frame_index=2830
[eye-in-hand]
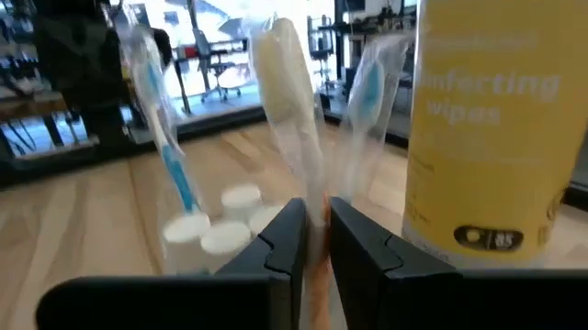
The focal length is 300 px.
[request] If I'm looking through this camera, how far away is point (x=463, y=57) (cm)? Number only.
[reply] 16.8
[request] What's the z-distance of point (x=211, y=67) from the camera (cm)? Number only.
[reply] 421.8
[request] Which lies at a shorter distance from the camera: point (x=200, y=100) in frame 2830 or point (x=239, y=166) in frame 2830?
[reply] point (x=239, y=166) in frame 2830
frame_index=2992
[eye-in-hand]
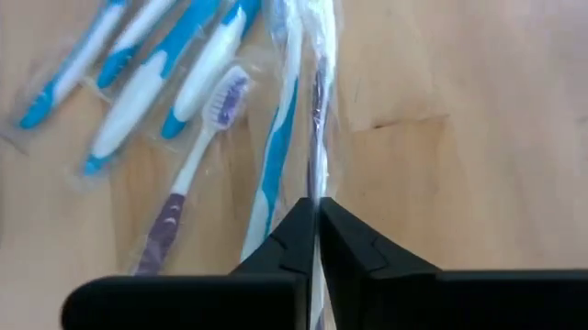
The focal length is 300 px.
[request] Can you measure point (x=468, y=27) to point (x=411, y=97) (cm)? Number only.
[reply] 4.2
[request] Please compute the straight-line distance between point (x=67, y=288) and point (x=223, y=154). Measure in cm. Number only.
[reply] 9.8
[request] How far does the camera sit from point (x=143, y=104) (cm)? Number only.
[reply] 14.2
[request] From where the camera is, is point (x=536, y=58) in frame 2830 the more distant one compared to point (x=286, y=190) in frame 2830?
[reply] No.
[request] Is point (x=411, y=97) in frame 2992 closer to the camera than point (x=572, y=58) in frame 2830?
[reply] Yes.
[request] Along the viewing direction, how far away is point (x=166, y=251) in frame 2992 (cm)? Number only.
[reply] 13.2
